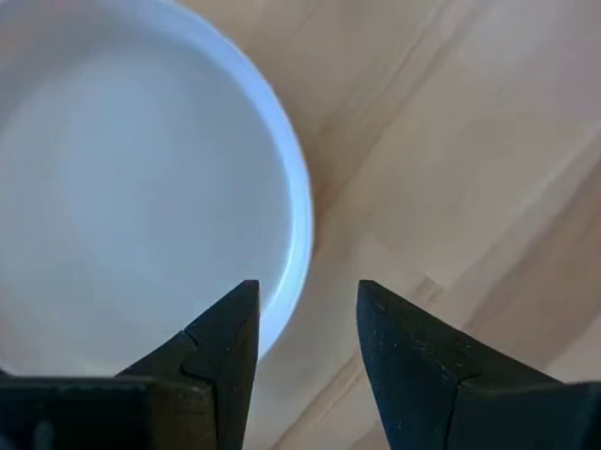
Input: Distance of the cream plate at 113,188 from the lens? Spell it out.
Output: Eighteen centimetres.
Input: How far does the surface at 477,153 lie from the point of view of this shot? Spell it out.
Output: Seventeen centimetres.
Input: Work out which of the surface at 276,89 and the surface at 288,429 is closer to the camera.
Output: The surface at 276,89.
